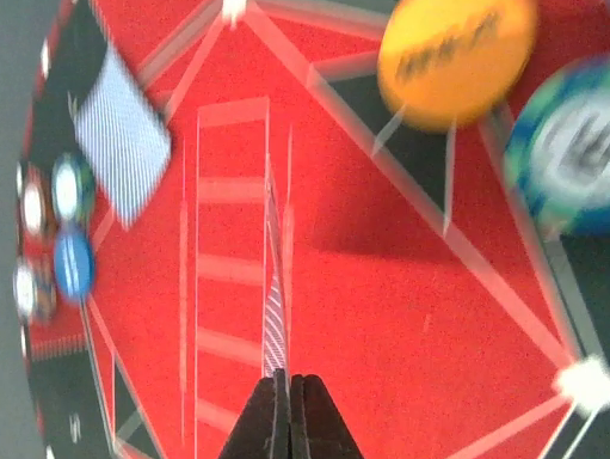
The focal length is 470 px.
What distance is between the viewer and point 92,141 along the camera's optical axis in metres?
0.282

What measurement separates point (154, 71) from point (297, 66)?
0.098m

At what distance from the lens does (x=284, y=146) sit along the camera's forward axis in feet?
0.649

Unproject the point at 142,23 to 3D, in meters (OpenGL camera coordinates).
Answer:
(-0.089, 0.113, -0.252)

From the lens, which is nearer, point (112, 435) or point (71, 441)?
point (112, 435)

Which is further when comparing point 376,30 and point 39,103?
point 39,103

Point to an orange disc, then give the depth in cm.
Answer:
(458,40), 15.1 cm

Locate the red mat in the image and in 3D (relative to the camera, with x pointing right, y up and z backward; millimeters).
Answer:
(376, 308), at (26, -29, -175)

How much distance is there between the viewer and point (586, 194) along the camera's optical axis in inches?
4.87

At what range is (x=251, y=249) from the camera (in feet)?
0.691

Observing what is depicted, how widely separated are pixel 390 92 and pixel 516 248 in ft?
0.218

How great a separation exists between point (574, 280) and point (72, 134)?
29.4 cm

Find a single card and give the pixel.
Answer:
[277,295]

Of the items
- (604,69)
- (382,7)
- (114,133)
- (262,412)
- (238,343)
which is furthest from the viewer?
(114,133)

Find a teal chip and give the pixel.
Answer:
(591, 146)

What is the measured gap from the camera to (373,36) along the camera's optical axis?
0.172m

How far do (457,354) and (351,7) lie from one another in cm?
13.1

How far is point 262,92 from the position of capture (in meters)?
0.204

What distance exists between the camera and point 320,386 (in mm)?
83

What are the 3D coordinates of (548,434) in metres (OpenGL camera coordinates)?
(0.073, -0.062, -0.143)

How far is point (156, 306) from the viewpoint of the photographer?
0.829ft
